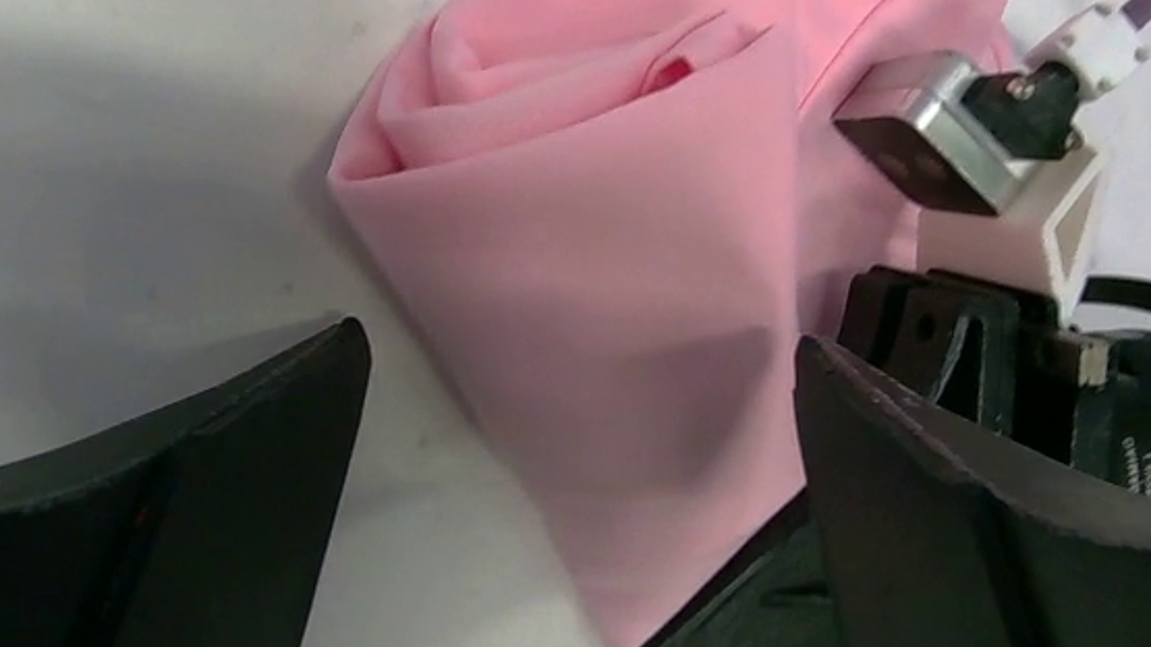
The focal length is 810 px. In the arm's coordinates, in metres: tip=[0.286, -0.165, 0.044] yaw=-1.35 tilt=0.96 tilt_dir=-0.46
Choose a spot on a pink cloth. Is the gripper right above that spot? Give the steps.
Pink cloth: pixel (598, 179)
Where the gripper would land: (525, 328)
Gap right in the image ≈ 0.006 m
Gap up in the image ≈ 0.030 m
Image right, in the arm's axes = (cos(yaw), sin(yaw)) = (cos(-1.35), sin(-1.35)) = (0.219, -0.976)
Image up, in the arm's axes = (-sin(yaw), cos(yaw)) = (0.976, 0.219)
Move = gap right · image right + gap up · image up = 0.006 · (0.219, -0.976) + 0.030 · (0.976, 0.219) = (0.031, 0.001) m
New position = tip + move = (0.286, -0.165) + (0.031, 0.001) = (0.317, -0.164) m
Length of the move = √(0.031² + 0.001²) = 0.031 m
Lined up (within 0.02 m)? 0.031 ≥ 0.02, so no
